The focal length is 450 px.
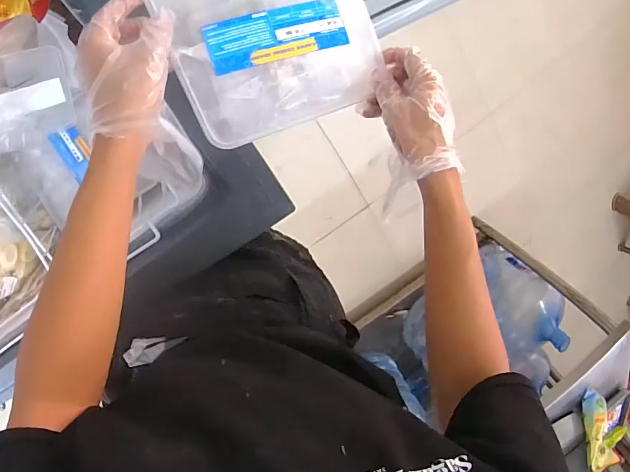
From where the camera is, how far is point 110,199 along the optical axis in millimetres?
303

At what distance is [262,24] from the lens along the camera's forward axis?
1.257 feet

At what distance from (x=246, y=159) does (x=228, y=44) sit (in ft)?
0.660

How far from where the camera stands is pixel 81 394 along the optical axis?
30.4cm

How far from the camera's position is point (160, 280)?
53.9 cm

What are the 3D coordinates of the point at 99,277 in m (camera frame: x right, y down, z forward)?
(-0.163, 0.031, 0.311)

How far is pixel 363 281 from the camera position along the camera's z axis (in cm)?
172.9

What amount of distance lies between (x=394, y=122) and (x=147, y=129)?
21.8 cm

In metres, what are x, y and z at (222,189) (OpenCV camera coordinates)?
(-0.120, -0.062, 0.576)

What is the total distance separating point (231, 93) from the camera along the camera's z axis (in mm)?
399

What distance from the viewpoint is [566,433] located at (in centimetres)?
96.6

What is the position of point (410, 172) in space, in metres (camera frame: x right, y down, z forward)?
(0.090, -0.058, 0.403)

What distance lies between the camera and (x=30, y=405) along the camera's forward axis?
10.54 inches

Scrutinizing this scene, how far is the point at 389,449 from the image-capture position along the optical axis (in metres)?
0.237

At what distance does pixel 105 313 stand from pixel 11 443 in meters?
0.130
